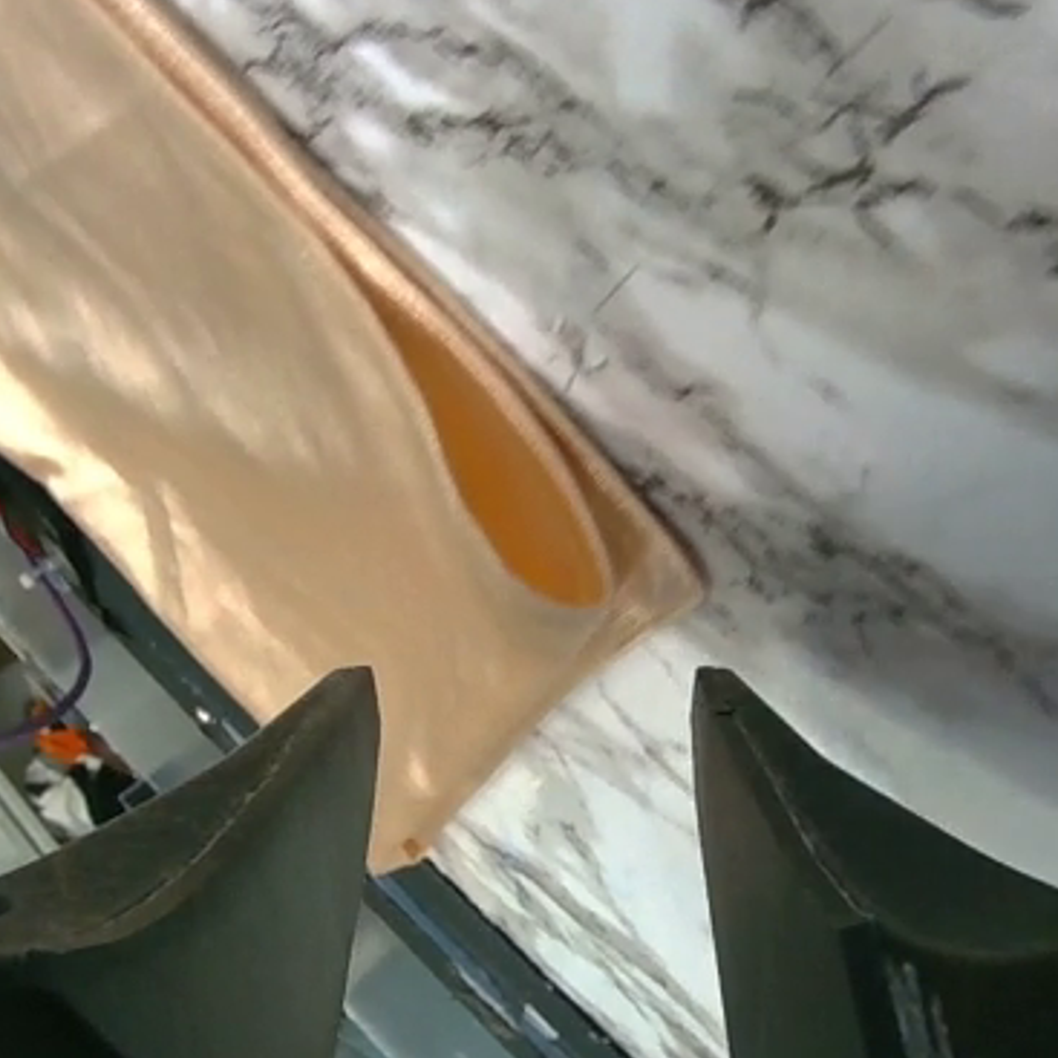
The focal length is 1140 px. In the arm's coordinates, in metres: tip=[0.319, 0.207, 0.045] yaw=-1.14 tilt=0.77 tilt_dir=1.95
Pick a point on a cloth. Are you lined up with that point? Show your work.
Cloth: at (125, 281)
Where the gripper would land if lowered vertically: (665, 581)
Gap right in the image ≈ -0.156 m
Gap up in the image ≈ -0.022 m (as if seen from straight overhead; perspective puts the point's pixel above the landing spot)
Image right, in the arm's axes = (cos(yaw), sin(yaw)) = (cos(-1.14), sin(-1.14)) = (0.418, -0.909)
Image up, in the arm's axes = (-sin(yaw), cos(yaw)) = (0.909, 0.418)
Move = gap right · image right + gap up · image up = -0.156 · (0.418, -0.909) + (-0.022) · (0.909, 0.418) = (-0.085, 0.133) m
Target = tip + move = (0.319, 0.207) + (-0.085, 0.133) = (0.234, 0.340) m
Distance to move = √((-0.085)² + 0.133²) = 0.158 m
Lined up (within 0.02 m)? 0.158 ≥ 0.02, so no
